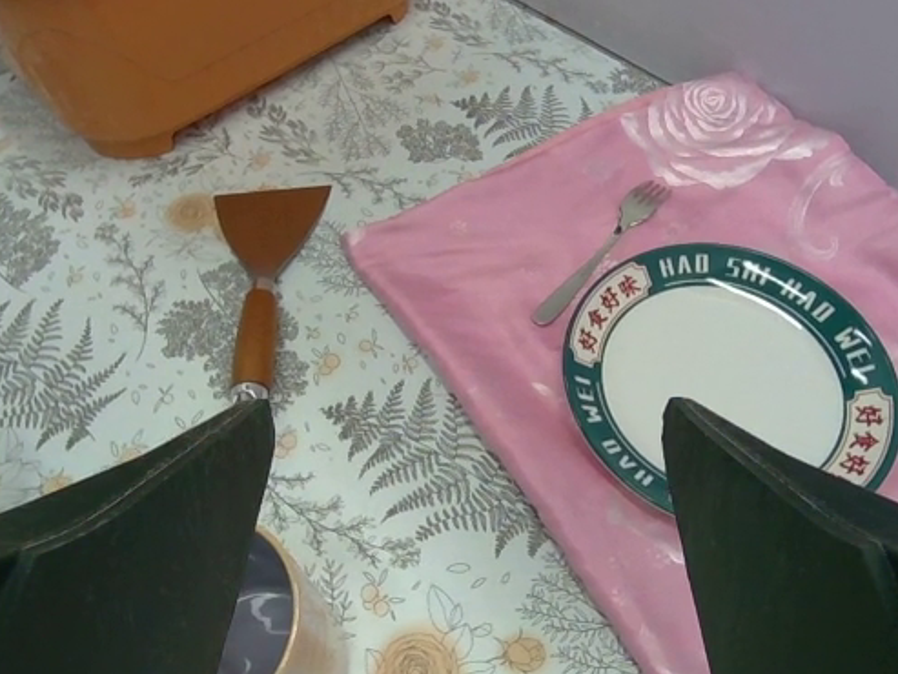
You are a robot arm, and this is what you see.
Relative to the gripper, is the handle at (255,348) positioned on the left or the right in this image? left
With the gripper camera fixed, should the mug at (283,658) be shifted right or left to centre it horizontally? right
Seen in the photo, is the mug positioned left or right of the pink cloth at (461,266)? left
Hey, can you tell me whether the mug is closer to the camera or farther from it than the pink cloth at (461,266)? closer
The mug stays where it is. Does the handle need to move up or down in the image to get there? down
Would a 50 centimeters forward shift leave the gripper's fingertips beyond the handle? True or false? true
